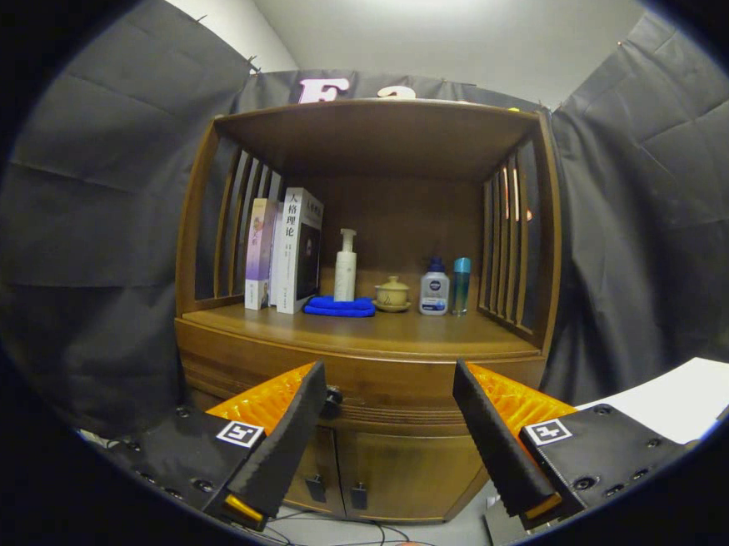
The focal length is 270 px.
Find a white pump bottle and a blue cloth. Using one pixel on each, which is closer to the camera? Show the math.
White pump bottle: pixel (345, 257), depth ~ 56.3 cm
Blue cloth: pixel (331, 307), depth ~ 49.4 cm
Depths: 49.4 < 56.3
Closer: blue cloth
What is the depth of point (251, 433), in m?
0.060
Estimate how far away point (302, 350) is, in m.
0.304
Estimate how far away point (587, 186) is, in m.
0.976
